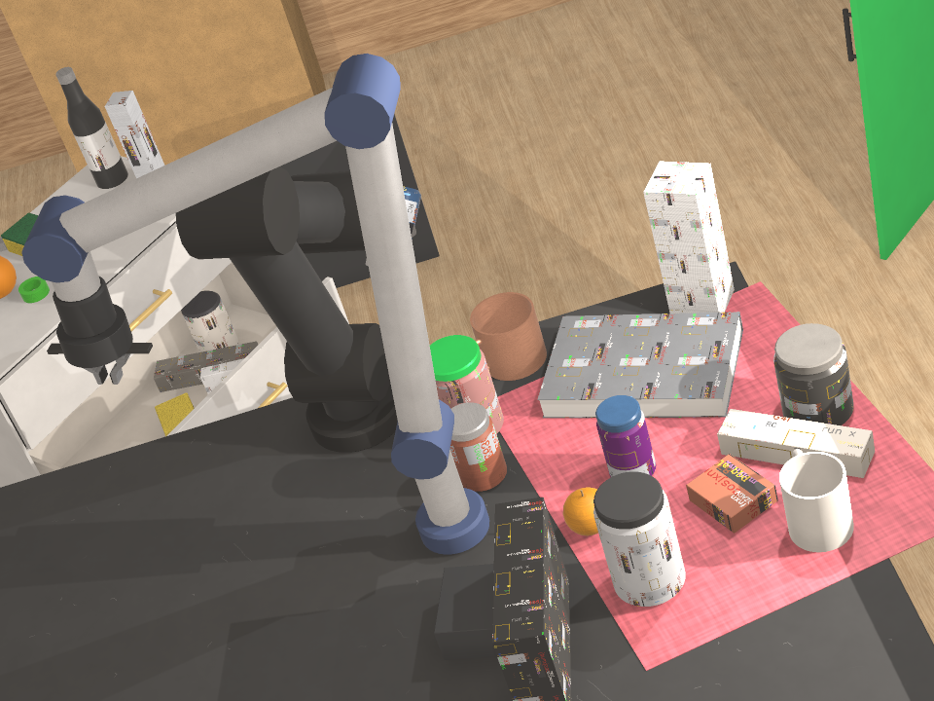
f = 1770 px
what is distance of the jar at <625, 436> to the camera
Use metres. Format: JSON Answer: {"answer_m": 2.18}
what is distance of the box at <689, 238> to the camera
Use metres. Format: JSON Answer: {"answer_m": 2.36}
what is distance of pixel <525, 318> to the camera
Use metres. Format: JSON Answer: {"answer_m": 2.49}
